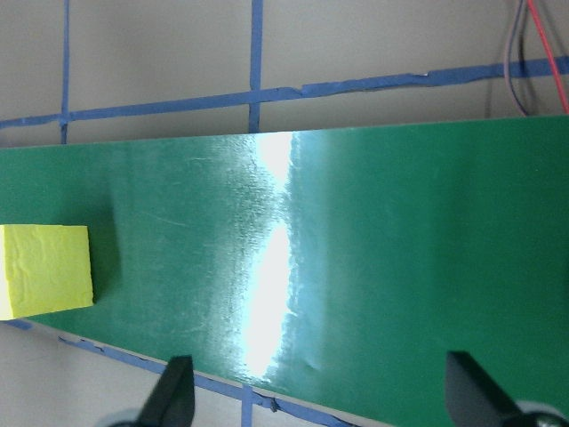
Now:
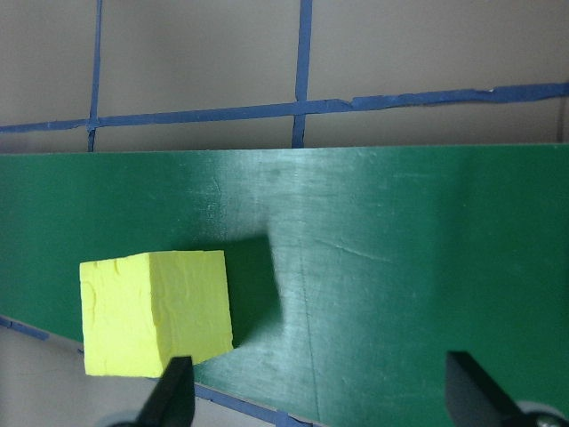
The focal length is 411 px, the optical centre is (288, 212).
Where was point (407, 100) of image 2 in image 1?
[351, 86]
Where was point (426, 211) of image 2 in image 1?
[355, 189]
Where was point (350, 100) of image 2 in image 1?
[300, 88]
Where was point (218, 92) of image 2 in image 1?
[179, 83]
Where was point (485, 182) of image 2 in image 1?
[405, 160]
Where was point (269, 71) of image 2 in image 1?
[226, 62]
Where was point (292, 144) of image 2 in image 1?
[249, 130]
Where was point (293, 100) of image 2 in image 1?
[248, 89]
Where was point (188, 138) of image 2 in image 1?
[154, 129]
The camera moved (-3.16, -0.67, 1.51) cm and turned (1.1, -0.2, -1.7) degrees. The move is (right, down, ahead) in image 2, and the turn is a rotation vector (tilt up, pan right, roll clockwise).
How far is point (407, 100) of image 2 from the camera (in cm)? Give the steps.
Match in image 1: (351, 86)
Lens distortion: small
Without the rotation = (351, 86) rotated by (-1.1, 0.2, 1.7) degrees = (356, 96)
Shift in x = 356 - 407 = -51 px
Pixels from centre = 356 - 288 = 68 px
Depth = (focal length * move right - pixels from centre * move ahead) / shift = (411 * (-3.16) - 68 * 1.51) / (-51) = (-1298.76 - 102.68) / (-51) = -1401.44 / (-51) = 27.5 cm
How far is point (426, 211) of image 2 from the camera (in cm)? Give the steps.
Match in image 1: (355, 189)
Lens distortion: small
Without the rotation = (355, 189) rotated by (-1.1, 0.2, 1.7) degrees = (357, 199)
Shift in x = 357 - 426 = -69 px
Pixels from centre = 357 - 288 = 69 px
Depth = (focal length * move right - pixels from centre * move ahead) / shift = (411 * (-3.16) - 69 * 1.51) / (-69) = (-1298.76 - 104.19) / (-69) = -1402.95 / (-69) = 20.3 cm
